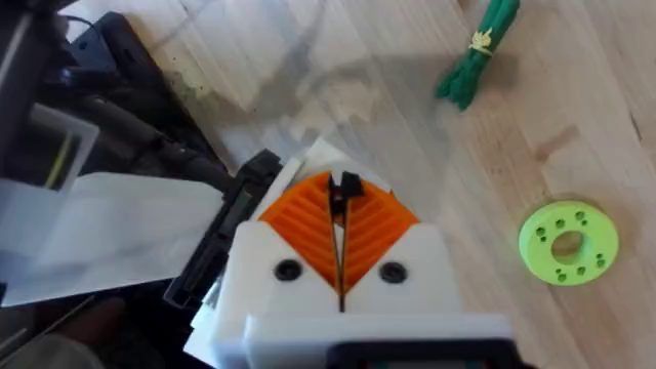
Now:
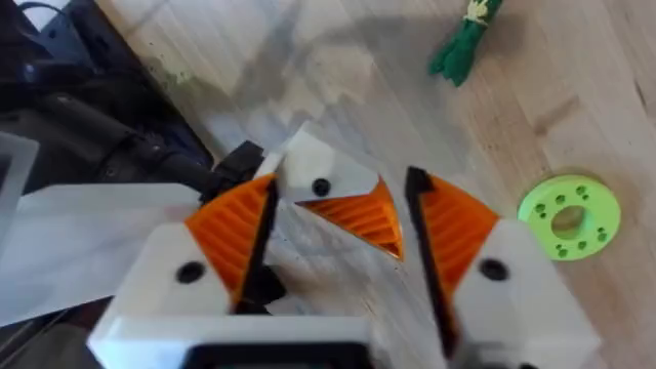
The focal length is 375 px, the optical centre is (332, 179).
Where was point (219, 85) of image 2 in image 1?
[236, 101]
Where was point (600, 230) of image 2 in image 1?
[598, 256]
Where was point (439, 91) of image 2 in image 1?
[444, 115]
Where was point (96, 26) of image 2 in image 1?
[125, 41]
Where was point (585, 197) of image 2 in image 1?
[584, 222]
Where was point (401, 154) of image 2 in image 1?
[406, 172]
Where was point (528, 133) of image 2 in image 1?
[529, 159]
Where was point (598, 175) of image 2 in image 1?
[596, 202]
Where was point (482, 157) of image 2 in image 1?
[484, 180]
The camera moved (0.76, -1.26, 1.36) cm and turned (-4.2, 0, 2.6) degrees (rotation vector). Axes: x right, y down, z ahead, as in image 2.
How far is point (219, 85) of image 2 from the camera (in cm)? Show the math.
Same point in image 1: (236, 101)
Lens distortion: small
Without the rotation = (236, 101) rotated by (4.2, 0, -2.6) degrees = (230, 76)
Shift in x = 230 - 219 = 11 px
Pixels from centre = 230 - 332 = -102 px
Depth = (focal length * move right - pixels from centre * move ahead) / shift = (375 * 0.76 - (-102) * 1.36) / 11 = (285 - (-138.72)) / 11 = 423.72 / 11 = 38.5 cm
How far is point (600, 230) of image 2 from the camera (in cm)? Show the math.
Same point in image 1: (598, 256)
Lens distortion: small
Without the rotation = (598, 256) rotated by (4.2, 0, -2.6) degrees = (598, 216)
Shift in y = 216 - 230 = -14 px
Pixels from centre = 216 - 179 = 37 px
Depth = (focal length * move down - pixels from centre * move ahead) / shift = (375 * (-1.26) - 37 * 1.36) / (-14) = (-472.5 - 50.32) / (-14) = -522.82 / (-14) = 37.3 cm
